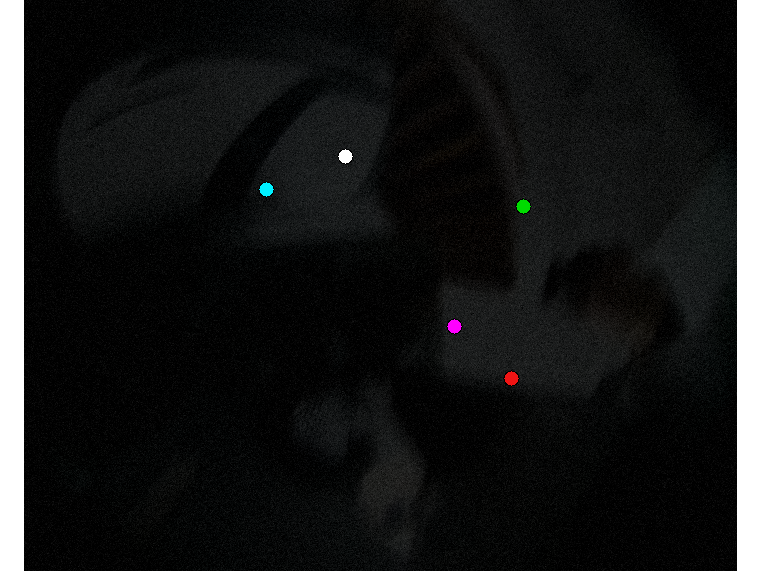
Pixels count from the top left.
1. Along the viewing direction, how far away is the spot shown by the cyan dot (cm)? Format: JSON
{"value_cm": 29.8}
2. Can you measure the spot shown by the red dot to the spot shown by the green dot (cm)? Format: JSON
{"value_cm": 202.7}
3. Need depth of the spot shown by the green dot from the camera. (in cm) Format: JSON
{"value_cm": 106.5}
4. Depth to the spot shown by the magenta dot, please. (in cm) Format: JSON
{"value_cm": 234.8}
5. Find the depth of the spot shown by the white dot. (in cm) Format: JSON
{"value_cm": 34.0}
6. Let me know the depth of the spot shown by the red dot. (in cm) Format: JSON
{"value_cm": 166.3}
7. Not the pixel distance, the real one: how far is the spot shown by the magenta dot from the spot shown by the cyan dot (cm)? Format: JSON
{"value_cm": 262.2}
